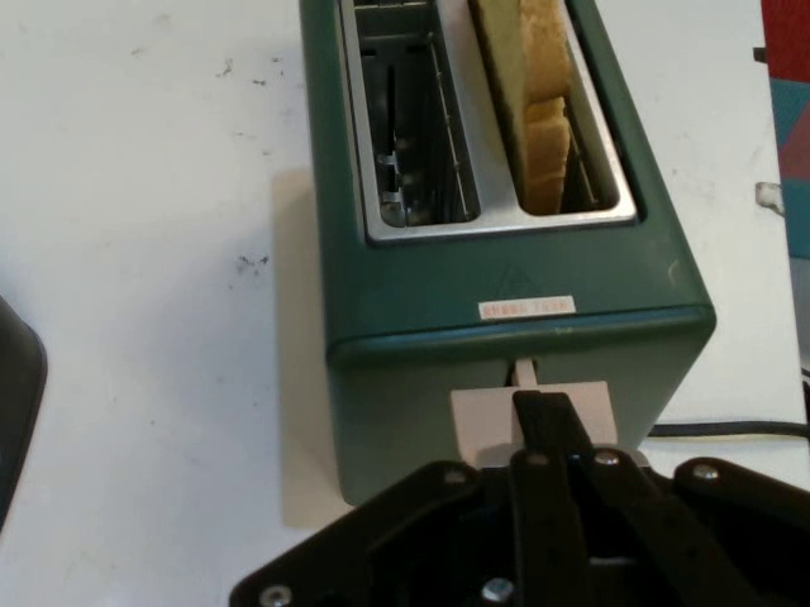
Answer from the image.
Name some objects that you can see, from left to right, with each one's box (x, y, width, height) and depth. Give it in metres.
black plastic object: [0, 297, 47, 230]; 0.386 m
green toaster: [300, 0, 415, 503]; 0.246 m
bread slice: [470, 0, 101, 215]; 0.244 m

